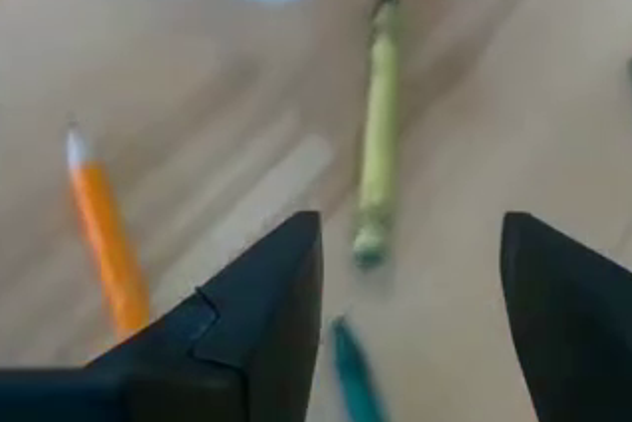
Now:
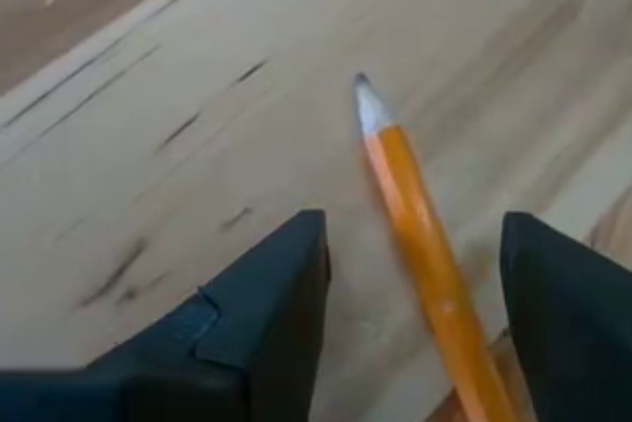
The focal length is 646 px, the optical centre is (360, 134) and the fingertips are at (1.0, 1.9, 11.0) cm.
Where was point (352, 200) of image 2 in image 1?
[56, 221]
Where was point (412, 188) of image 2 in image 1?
[108, 211]
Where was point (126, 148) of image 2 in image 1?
out of view
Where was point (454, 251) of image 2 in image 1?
[138, 260]
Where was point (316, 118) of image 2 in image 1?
[28, 156]
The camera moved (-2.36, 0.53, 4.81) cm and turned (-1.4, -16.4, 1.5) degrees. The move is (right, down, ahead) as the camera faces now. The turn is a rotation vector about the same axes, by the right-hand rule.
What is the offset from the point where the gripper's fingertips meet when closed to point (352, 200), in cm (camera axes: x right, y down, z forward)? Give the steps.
Same point in image 1: (56, 221)
Lens distortion: small
With the camera's turn undone = (56, 221) rotated by (1.4, 16.4, -1.5) degrees = (262, 203)
Parallax in x = 262 - 352 = -90 px
Pixels from centre = 262 - 360 = -98 px
Depth = (focal length * move right - pixels from centre * move ahead) / parallax = (646 * (-2.36) - (-98) * 4.81) / (-90) = (-1524.56 - (-471.38)) / (-90) = -1053.18 / (-90) = 11.7 cm
Right of the camera = (x - centre x) * depth / focal length = (352 - 360) * 11.7 / 646 = -0.1 cm
Down from the camera = (y - centre y) * depth / focal length = (200 - 134) * 11.7 / 646 = 1.2 cm
Offset = (right, down, depth) - fingertips = (-0.1, 1.2, 11.7) - (1.0, 1.9, 11.0) = (-1.1, -0.7, 0.7) cm
Between the fingers? maybe
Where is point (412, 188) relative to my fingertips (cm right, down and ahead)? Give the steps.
Same point in image 1: (108, 211)
Lens distortion: small
With the camera's turn undone = (108, 211) rotated by (1.4, 16.4, -1.5) degrees = (307, 194)
Parallax in x = 307 - 412 = -105 px
Pixels from centre = 307 - 360 = -53 px
Depth = (focal length * move right - pixels from centre * move ahead) / parallax = (646 * (-2.36) - (-53) * 4.81) / (-105) = (-1524.56 - (-254.93)) / (-105) = -1269.63 / (-105) = 12.1 cm
Right of the camera = (x - centre x) * depth / focal length = (412 - 360) * 12.1 / 646 = 1.0 cm
Down from the camera = (y - centre y) * depth / focal length = (188 - 134) * 12.1 / 646 = 1.0 cm
Offset = (right, down, depth) - fingertips = (1.0, 1.0, 12.1) - (1.0, 1.9, 11.0) = (0.0, -0.9, 1.1) cm
Between the fingers? maybe
